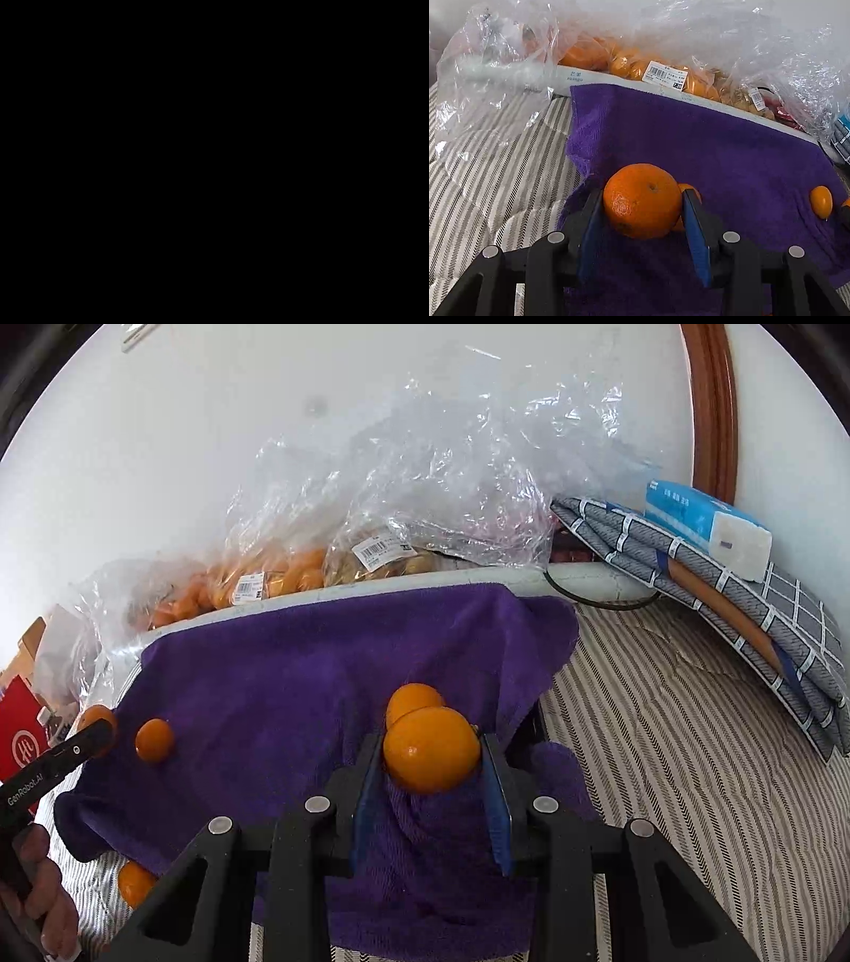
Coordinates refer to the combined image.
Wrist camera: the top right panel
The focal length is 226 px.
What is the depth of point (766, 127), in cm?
26.2
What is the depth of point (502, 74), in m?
0.183
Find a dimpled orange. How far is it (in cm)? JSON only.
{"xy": [643, 200], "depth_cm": 10.1}
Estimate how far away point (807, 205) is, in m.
0.207
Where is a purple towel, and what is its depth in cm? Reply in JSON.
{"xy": [739, 146], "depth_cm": 25.4}
